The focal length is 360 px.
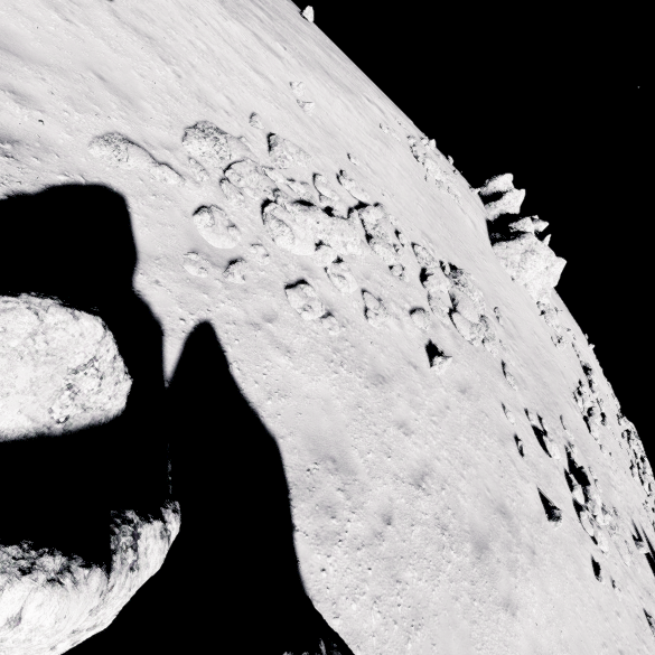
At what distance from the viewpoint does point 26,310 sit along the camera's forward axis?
2.13 m

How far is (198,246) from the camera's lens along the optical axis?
645 cm

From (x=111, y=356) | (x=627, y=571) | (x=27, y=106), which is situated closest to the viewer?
(x=111, y=356)

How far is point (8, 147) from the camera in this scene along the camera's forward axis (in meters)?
4.87

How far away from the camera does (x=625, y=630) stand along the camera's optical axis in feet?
38.4

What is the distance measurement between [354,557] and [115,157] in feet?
25.1

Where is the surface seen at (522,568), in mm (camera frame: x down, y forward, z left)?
(5728, 8885, -4638)

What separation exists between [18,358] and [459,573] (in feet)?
26.6

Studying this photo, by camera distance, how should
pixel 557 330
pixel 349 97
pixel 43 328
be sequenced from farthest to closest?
pixel 557 330
pixel 349 97
pixel 43 328

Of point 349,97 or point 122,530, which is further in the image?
point 349,97

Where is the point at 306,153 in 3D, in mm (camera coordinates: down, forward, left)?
(-5534, 11207, 685)

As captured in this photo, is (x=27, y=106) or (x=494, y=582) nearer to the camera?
(x=27, y=106)

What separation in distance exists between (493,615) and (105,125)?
11.9 meters

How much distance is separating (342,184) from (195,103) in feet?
16.7

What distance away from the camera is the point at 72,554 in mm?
1875

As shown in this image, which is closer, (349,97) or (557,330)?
(349,97)

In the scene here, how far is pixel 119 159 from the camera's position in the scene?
604cm

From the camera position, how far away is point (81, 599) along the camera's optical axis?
1.81 meters

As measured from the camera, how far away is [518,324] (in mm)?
19355

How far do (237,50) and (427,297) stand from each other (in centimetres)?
1076

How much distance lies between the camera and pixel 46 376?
222 cm

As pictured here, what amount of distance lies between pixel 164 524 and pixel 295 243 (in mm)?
6590

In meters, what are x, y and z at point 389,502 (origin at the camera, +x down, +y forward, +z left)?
(3.19, 6.71, -1.12)
